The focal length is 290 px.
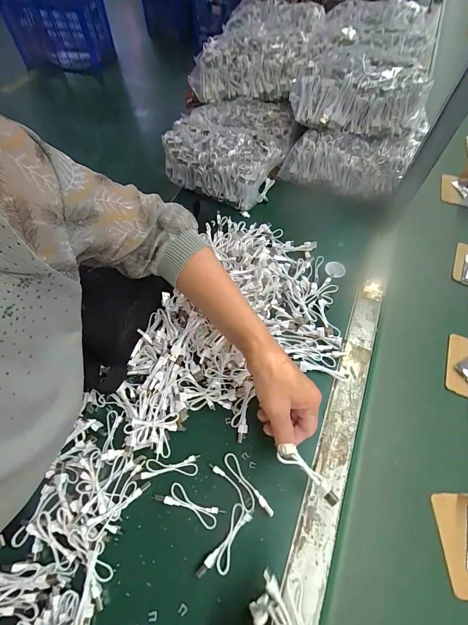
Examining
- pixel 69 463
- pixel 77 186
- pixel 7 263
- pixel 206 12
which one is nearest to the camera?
pixel 7 263

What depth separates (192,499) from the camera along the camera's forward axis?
0.343 m

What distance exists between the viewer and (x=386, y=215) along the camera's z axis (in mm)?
553

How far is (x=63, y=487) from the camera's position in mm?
342

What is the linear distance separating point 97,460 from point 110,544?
8.7cm

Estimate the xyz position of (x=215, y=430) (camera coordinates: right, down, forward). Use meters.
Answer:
(-0.024, 0.154, 0.383)

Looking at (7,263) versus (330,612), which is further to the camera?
(330,612)

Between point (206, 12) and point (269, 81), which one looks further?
point (206, 12)

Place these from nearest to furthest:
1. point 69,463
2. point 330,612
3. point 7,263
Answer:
point 7,263, point 330,612, point 69,463

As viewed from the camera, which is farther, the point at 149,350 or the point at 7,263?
the point at 149,350

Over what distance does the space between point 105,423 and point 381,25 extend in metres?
0.797

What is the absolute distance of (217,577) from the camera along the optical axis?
0.308 metres

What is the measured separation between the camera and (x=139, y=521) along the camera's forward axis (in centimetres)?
33.4

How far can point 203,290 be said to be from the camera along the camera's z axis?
0.334 m

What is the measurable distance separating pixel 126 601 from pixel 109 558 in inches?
1.65

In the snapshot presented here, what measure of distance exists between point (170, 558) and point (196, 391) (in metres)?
0.178

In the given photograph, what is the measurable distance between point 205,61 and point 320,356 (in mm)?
615

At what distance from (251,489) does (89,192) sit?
35.2 cm

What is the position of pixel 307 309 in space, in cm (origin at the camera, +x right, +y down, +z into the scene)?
(11.3, -0.4, 45.3)

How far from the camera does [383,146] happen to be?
51.5 centimetres

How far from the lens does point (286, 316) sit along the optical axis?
44.5 centimetres

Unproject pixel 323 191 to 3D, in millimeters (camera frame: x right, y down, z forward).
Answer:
(178, -241, 584)

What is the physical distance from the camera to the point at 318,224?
0.596 metres
